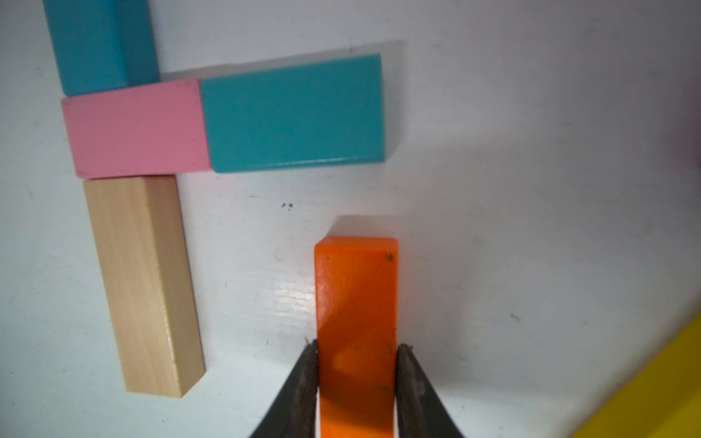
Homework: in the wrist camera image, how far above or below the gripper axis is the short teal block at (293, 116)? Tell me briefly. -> Go 8.0 cm up.
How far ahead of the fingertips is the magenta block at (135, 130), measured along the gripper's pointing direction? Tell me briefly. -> 3.0 cm forward.
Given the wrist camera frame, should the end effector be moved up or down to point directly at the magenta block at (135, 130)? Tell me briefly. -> Up in the wrist-cam view.
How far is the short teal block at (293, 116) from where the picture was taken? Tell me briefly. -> Looks like 7.9 cm.
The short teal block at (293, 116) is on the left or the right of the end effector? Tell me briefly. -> The answer is left.
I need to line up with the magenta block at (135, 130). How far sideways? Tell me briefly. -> That's 8.3 cm left.
